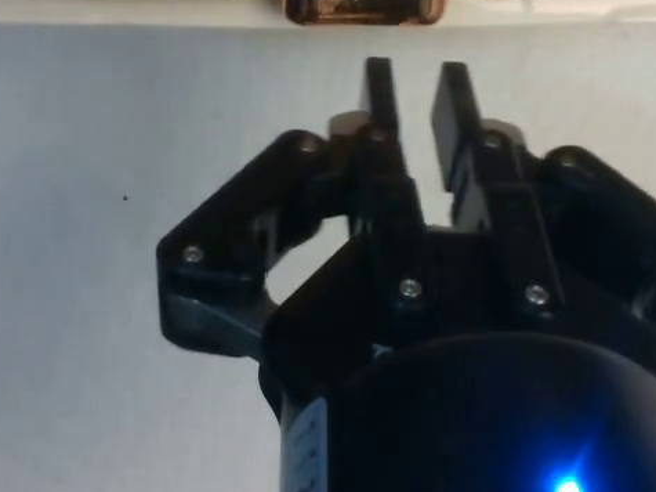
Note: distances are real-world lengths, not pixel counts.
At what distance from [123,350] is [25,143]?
0.13 meters

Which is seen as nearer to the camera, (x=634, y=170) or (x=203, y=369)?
(x=634, y=170)

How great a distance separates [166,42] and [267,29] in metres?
0.05

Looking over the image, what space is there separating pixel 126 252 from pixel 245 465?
0.16 metres

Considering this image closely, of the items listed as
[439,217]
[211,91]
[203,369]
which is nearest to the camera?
[211,91]

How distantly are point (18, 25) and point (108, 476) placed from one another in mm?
271

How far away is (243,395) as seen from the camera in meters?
0.48

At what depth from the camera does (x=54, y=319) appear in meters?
0.45

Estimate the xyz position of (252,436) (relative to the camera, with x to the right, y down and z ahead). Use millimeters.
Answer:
(-45, 112, 496)

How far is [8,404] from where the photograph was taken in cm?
47.2

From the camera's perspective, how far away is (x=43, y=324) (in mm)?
448

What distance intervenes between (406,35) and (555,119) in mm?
86

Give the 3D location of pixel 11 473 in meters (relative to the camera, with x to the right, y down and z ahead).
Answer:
(-0.188, 0.135, 0.498)

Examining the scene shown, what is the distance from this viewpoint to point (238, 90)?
39.1 cm

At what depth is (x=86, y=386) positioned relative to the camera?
1.541 ft

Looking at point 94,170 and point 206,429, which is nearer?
point 94,170

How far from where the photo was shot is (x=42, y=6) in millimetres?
365

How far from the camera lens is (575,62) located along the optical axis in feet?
1.30

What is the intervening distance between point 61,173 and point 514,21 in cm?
22.6

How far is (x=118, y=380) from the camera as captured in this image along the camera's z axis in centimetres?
46.9

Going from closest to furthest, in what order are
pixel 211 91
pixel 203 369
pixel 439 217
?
pixel 211 91 → pixel 439 217 → pixel 203 369

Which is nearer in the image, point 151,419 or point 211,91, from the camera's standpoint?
point 211,91

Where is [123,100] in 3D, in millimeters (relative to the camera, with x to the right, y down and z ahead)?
(-96, -69, 390)
